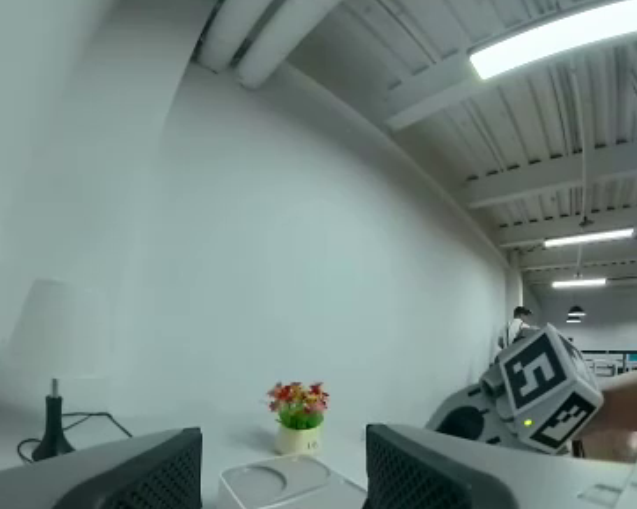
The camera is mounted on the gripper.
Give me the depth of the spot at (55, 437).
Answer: Approximately 28.9 cm.
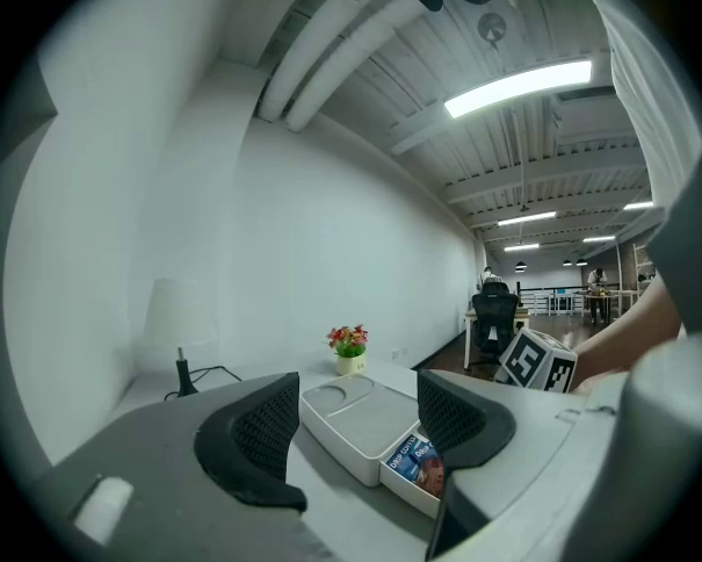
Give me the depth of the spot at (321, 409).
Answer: Approximately 32.5 cm.
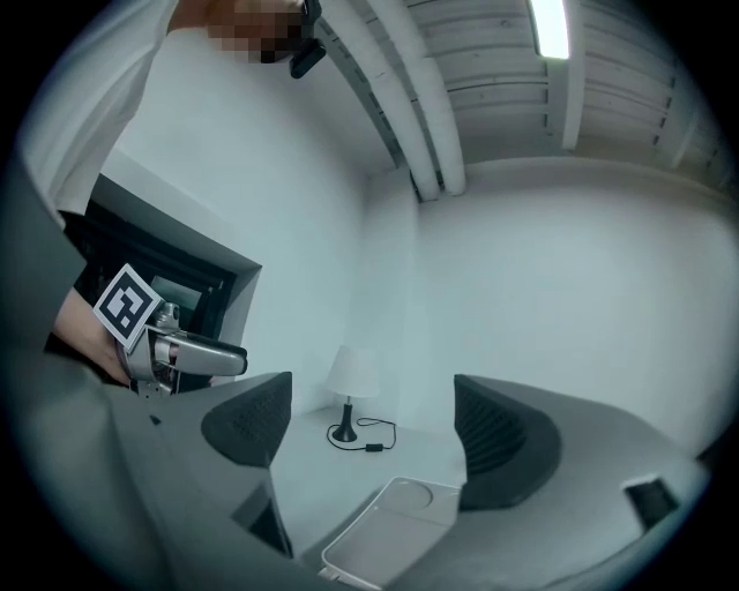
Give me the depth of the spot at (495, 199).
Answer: Approximately 106.0 cm.
